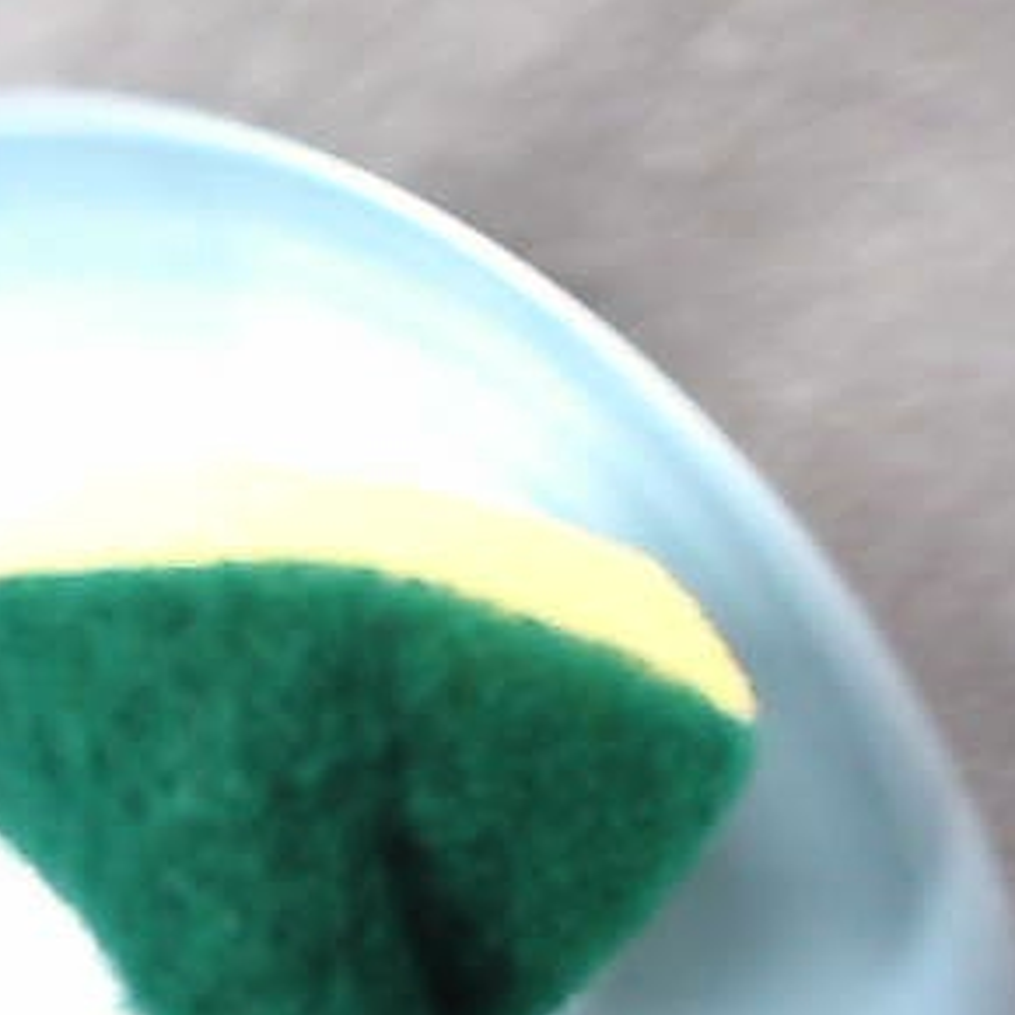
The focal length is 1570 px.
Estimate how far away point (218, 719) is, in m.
0.098
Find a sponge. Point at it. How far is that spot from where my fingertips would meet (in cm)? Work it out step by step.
Where the fingertips would meet: pixel (334, 1014), depth: about 13.4 cm
Sponge: pixel (358, 757), depth: about 10.0 cm
Forward = object depth - fingertip depth = 10.0 - 13.4 = -3.4 cm
Right of the fingertips: about 0.2 cm
Down from the fingertips: about -2.3 cm
Total distance = sqrt(forward^2 + right^2 + down^2) = sqrt((-3.4)^2 + 0.2^2 + (-2.3)^2) = 4.1 cm
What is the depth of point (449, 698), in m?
0.102
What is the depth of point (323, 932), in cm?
10.0
